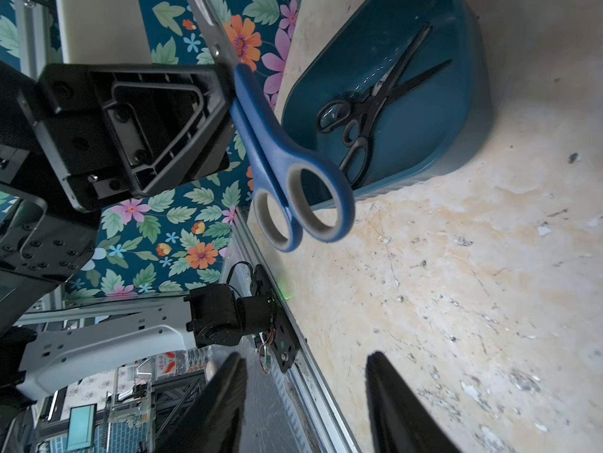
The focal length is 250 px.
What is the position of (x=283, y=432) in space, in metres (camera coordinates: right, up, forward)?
(-0.031, -0.323, 0.432)

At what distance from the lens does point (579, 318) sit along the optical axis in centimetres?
16.1

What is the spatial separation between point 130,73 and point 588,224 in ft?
0.87

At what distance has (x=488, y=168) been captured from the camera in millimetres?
203

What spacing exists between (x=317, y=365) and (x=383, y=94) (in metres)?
0.34

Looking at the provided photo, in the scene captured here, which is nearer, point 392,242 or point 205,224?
point 392,242

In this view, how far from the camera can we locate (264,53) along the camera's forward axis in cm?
53.0

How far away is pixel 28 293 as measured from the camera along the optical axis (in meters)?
0.21

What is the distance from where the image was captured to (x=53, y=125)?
0.11 meters

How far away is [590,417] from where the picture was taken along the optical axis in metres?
0.16

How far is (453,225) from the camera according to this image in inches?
8.81

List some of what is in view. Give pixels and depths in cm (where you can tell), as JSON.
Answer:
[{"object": "blue-handled scissors", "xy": [289, 172], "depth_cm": 9.2}, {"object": "storage box", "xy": [473, 129]}]

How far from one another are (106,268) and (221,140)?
2.289ft

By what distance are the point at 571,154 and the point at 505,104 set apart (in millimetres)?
55

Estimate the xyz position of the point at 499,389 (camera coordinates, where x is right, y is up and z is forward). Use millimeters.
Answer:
(146, -112, 193)

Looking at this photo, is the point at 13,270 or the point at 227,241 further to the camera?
the point at 227,241

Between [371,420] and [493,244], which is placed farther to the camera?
[493,244]

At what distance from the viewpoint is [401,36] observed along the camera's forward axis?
25.0 cm
